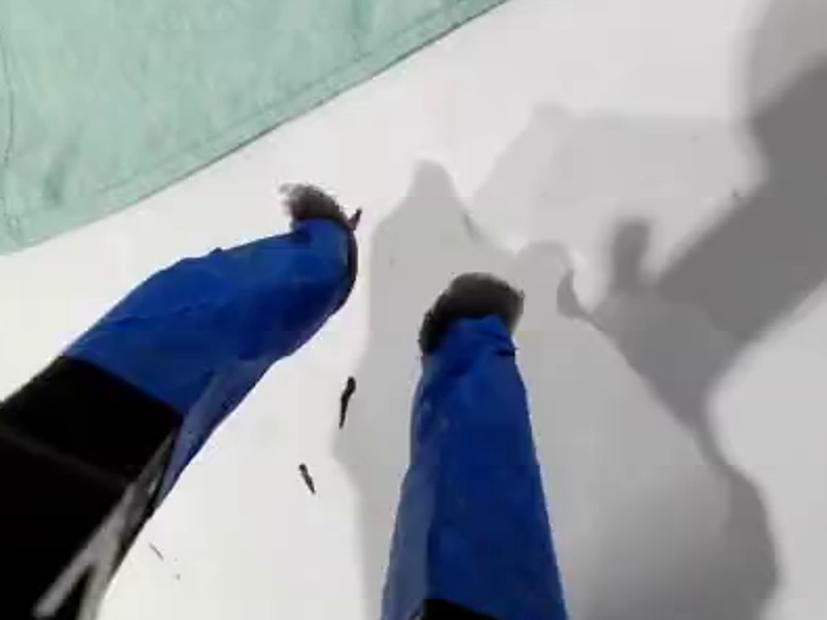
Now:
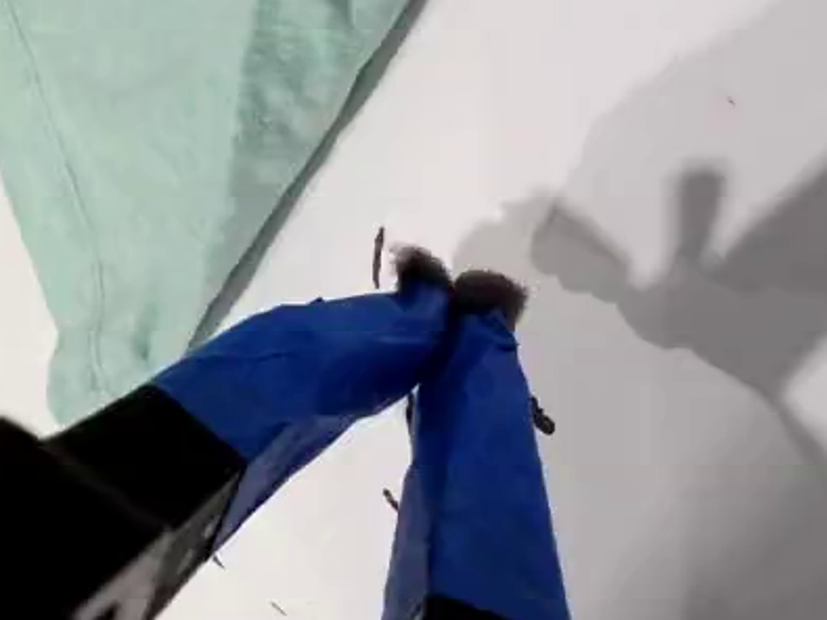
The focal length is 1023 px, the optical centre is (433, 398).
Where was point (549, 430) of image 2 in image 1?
hidden
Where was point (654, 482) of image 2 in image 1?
[578, 516]
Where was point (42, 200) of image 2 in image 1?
out of view
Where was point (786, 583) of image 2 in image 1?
out of view
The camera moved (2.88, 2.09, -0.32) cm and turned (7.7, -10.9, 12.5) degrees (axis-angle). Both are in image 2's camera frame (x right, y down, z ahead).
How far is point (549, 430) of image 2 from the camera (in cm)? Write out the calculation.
Same point in image 1: hidden, so can't triangulate
Depth ≈ 18.6 cm
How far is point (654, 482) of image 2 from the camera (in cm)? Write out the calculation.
Same point in image 1: (578, 516)
Lens distortion: small
Corrected for the turn = (578, 516) rotated by (-7.7, 10.9, -12.5) degrees = (829, 608)
Shift in x = 829 - 654 = 175 px
Pixels from centre = 829 - 433 = 396 px
Depth = (focal length * move right - pixels from centre * move ahead) / shift = (1023 * 2.88 - 396 * (-0.32)) / 175 = (2946.24 - (-126.72)) / 175 = 3072.96 / 175 = 17.6 cm
